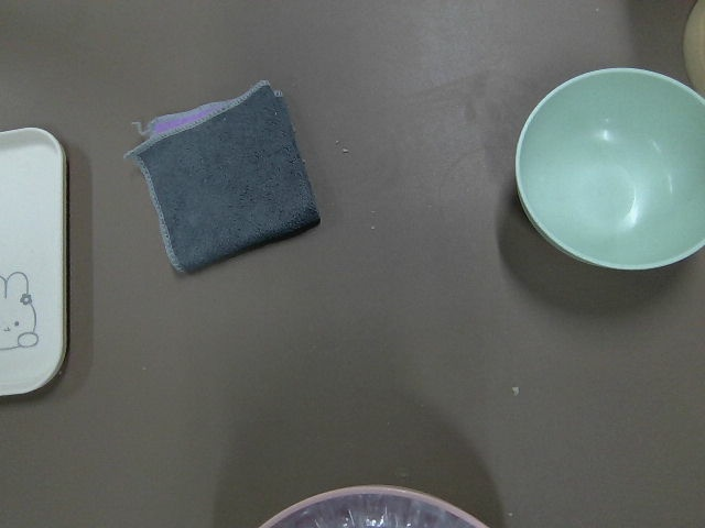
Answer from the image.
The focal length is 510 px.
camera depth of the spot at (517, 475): 347 mm
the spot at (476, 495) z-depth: 348 mm
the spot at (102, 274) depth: 412 mm
